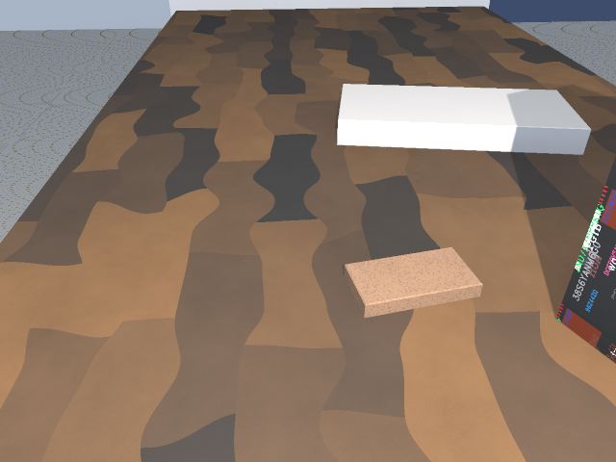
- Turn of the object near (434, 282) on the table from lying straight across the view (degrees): 14°
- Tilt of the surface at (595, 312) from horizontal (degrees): 90°
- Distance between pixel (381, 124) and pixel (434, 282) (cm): 22.8 cm
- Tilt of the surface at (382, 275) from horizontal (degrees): 0°
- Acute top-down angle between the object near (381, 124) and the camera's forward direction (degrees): 84°
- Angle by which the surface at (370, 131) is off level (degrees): 90°
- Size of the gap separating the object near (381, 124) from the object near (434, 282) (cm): 18.5 cm
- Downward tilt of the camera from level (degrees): 34°
